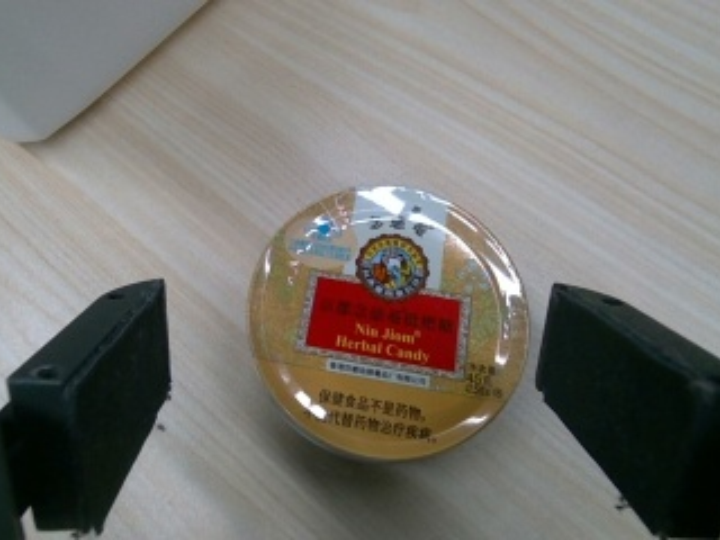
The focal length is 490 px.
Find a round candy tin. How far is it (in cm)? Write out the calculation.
Position in the image: (390, 309)
Opposite edges: (250, 324), (527, 324)
Size in the image = 527 - 250 = 277 px
True size ≈ 6.8 cm
Depth = focal length * true size / size in the image = 490 * 6.8 / 277 = 12.0 cm
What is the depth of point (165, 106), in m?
0.170
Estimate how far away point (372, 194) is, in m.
0.131
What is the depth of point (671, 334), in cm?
7.5
